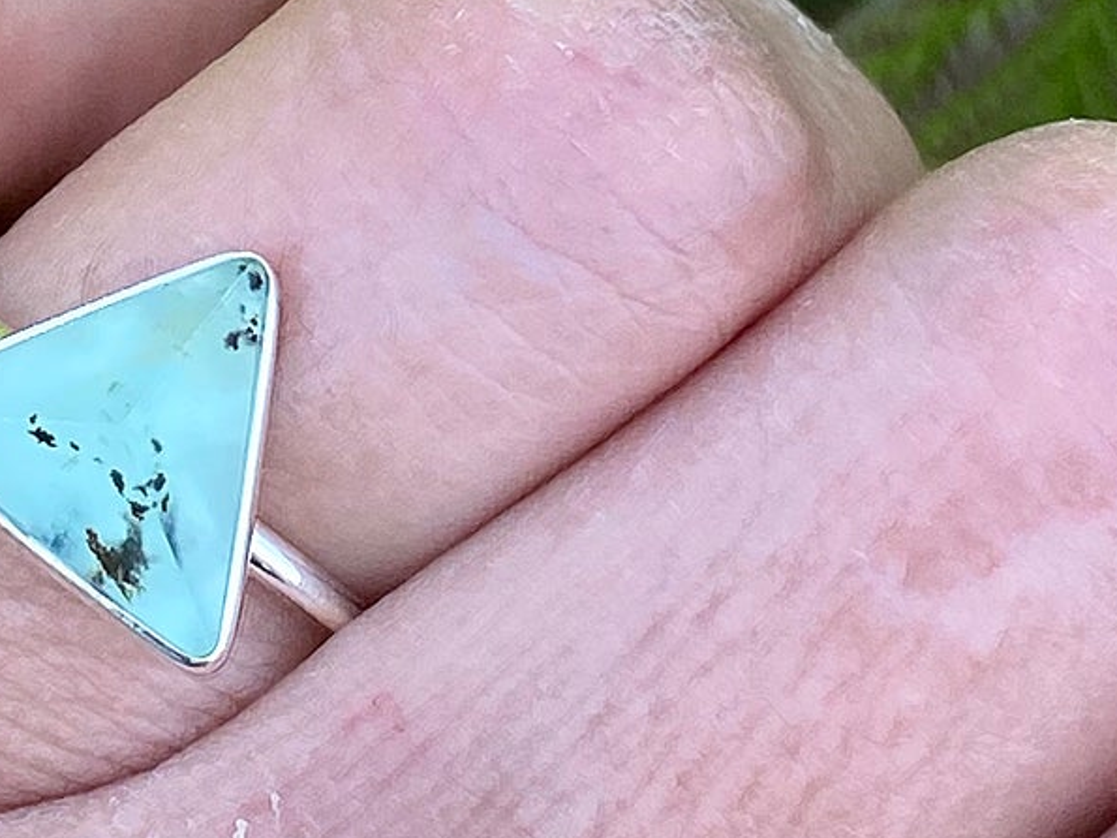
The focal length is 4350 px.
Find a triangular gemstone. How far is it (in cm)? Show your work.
Location: (119, 444)
Endpoints: (27, 331), (239, 613)
Size in pixels = sqrt((239 - 27)^2 + (613 - 331)^2) = 353 px
True size: about 1.2 cm
Distance = focal length * true size / size in pixels = 4350 * 1.2 / 353 = 14.8 cm
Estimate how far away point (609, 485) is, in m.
0.155
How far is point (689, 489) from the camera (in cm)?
15.3
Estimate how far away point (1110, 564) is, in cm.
15.0
